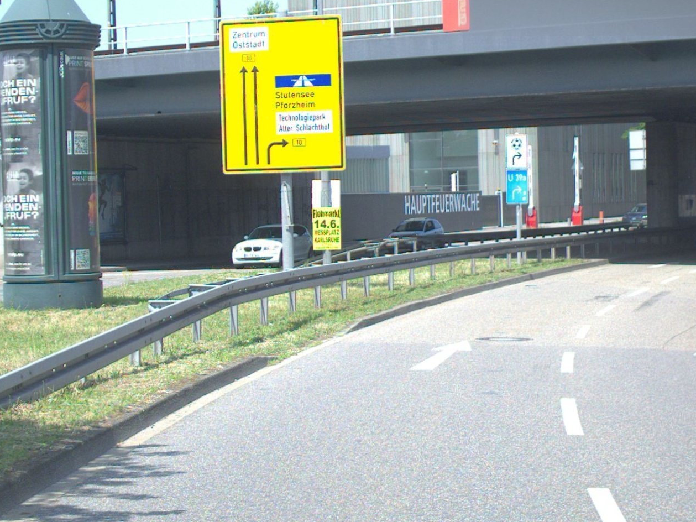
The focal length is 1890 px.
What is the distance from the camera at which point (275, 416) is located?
15255 millimetres

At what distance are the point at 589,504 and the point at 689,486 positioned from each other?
3.48ft

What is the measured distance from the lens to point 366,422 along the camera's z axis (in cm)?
1476

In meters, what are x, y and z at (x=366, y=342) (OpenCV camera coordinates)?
(0.25, 1.04, 24.55)

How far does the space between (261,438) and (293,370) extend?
6057 mm

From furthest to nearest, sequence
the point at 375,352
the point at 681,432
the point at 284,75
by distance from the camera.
1. the point at 284,75
2. the point at 375,352
3. the point at 681,432

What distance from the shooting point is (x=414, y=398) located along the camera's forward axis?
55.4 ft

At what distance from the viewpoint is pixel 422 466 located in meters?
12.1

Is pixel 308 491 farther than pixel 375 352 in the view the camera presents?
No

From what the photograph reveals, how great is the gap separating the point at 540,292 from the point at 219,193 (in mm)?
42737

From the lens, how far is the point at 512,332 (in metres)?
26.6

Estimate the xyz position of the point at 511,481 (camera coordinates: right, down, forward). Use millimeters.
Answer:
(985, 1322, 11432)

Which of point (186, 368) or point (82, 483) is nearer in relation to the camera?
point (82, 483)

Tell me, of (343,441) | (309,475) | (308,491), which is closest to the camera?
(308,491)

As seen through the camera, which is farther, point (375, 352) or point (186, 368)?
point (375, 352)

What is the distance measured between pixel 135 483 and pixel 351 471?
1419mm

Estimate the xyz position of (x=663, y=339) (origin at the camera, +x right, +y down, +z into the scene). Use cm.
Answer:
(425, 104, 2555)

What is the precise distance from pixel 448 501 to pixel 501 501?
308 millimetres

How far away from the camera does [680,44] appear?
176 ft

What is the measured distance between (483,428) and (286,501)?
170 inches

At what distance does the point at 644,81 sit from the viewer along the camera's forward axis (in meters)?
54.5

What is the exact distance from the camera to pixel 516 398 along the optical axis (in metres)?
17.0

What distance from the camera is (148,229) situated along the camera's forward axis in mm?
73530
